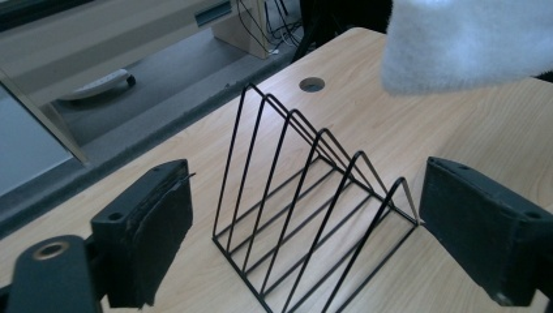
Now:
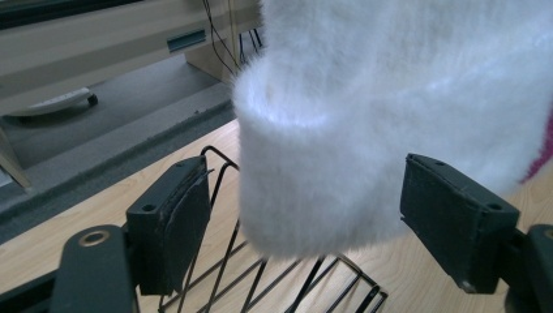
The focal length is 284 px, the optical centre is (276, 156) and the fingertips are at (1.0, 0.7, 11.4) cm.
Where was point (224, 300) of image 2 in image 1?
[266, 232]
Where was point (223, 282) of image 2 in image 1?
[264, 218]
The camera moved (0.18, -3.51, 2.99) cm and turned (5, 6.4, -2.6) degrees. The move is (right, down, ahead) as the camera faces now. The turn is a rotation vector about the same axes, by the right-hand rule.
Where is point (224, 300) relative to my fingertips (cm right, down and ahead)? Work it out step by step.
Match in image 1: (266, 232)
Lens distortion: small
Corrected for the turn = (266, 232) rotated by (-5, -6.4, 2.6) degrees = (229, 259)
Disparity in y = 259 - 300 = -41 px
Pixels from centre = 259 - 156 = 103 px
Depth = (focal length × move down - pixels from centre × move ahead) / disparity = (284 × (-3.51) - 103 × 2.99) / (-41) = (-996.84 - 307.97) / (-41) = -1304.81 / (-41) = 31.8 cm
Right of the camera = (x - centre x) × depth / focal length = (224 - 276) × 31.8 / 284 = -5.8 cm
Down from the camera = (y - centre y) × depth / focal length = (300 - 156) × 31.8 / 284 = 16.1 cm
Offset = (right, down, depth) - fingertips = (-5.8, 16.1, 31.8) - (1.0, 0.7, 11.4) = (-6.8, 15.4, 20.4) cm
Between the fingers? no
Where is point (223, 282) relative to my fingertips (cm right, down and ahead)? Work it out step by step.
Match in image 1: (264, 218)
Lens distortion: small
Corrected for the turn = (264, 218) rotated by (-5, -6.4, 2.6) degrees = (228, 244)
Disparity in y = 244 - 282 = -38 px
Pixels from centre = 244 - 156 = 88 px
Depth = (focal length × move down - pixels from centre × move ahead) / disparity = (284 × (-3.51) - 88 × 2.99) / (-38) = (-996.84 - 263.12) / (-38) = -1259.96 / (-38) = 33.2 cm
Right of the camera = (x - centre x) × depth / focal length = (223 - 276) × 33.2 / 284 = -6.2 cm
Down from the camera = (y - centre y) × depth / focal length = (282 - 156) × 33.2 / 284 = 14.7 cm
Offset = (right, down, depth) - fingertips = (-6.2, 14.7, 33.2) - (1.0, 0.7, 11.4) = (-7.2, 14.0, 21.8) cm
Between the fingers? no
